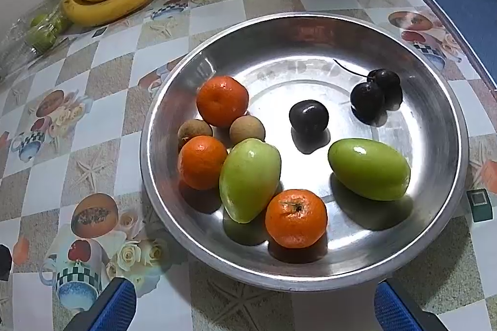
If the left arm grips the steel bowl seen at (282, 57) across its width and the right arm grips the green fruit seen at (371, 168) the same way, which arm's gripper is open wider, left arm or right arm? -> left arm
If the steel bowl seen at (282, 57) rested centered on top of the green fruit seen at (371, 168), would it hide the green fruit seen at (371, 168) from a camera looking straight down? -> yes
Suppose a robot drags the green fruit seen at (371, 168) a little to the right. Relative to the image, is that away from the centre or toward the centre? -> away from the centre
